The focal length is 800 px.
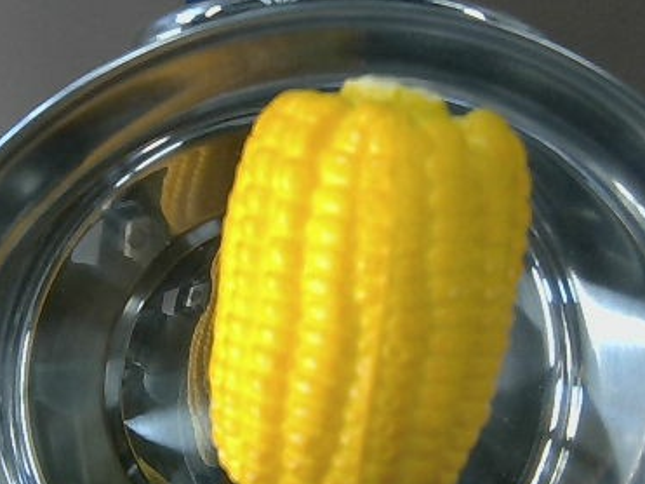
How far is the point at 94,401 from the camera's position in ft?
0.874

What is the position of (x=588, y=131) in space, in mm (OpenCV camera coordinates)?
(67, -28, 209)

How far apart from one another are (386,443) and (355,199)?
39 millimetres

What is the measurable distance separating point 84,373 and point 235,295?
14.5 cm

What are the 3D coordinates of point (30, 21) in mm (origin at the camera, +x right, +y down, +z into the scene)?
(-109, -82, 292)

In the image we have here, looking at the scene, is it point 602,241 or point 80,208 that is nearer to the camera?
point 80,208

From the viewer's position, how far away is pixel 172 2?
300mm

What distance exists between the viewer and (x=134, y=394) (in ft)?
0.907

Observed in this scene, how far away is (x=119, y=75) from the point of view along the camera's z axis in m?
0.174

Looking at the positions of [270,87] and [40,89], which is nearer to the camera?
[270,87]

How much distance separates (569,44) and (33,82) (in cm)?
21.3

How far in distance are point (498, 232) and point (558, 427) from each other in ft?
0.555

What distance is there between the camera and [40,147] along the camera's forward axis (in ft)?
0.575

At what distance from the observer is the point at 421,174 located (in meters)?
0.126

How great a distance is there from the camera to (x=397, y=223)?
125mm

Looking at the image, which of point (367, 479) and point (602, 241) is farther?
point (602, 241)

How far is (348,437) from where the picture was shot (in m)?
0.129
